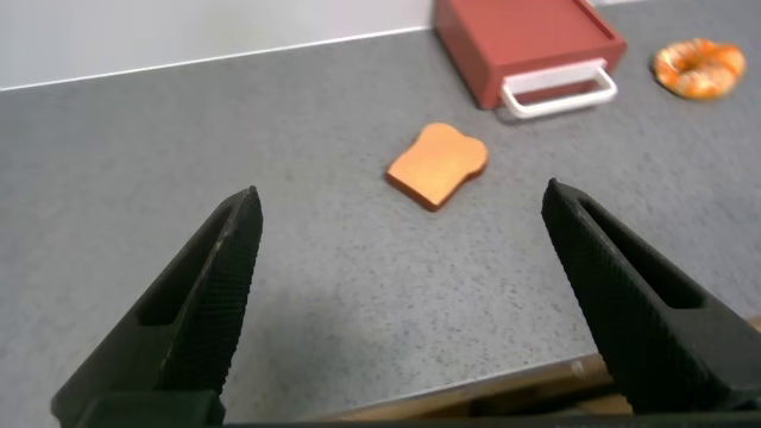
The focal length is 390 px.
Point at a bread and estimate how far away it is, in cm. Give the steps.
Location: (438, 165)
Opposite edges: (413, 141), (460, 184)
Size in the image = √((460 − 413)² + (184 − 141)²) = 64 px
Real size ≈ 8.4 cm
Distance from the camera = focal length × real size / size in the image = 390 × 8.4 / 64 = 51.2 cm
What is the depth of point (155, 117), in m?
0.564
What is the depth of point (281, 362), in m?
0.377
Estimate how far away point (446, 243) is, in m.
0.444
